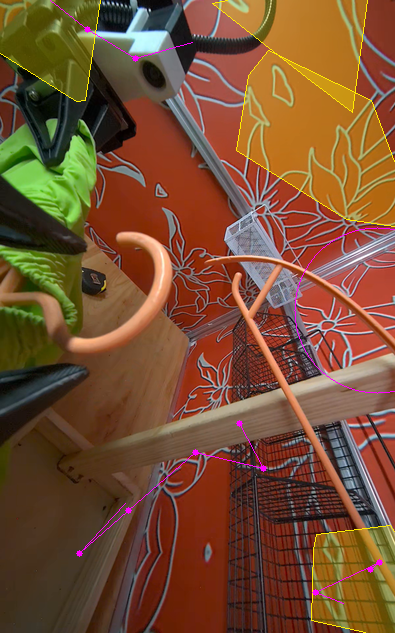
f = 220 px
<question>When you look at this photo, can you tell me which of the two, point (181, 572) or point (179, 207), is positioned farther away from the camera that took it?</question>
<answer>Point (179, 207).</answer>
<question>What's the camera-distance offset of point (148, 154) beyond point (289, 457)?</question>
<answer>21.9 centimetres.</answer>
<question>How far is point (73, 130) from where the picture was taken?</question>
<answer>18.2 centimetres.</answer>
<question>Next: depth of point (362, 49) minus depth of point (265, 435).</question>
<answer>23.2 centimetres.</answer>
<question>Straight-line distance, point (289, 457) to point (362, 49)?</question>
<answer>85.3 centimetres.</answer>
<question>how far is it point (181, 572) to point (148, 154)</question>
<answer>91.7 centimetres.</answer>
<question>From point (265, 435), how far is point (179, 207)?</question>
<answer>65.1 centimetres.</answer>
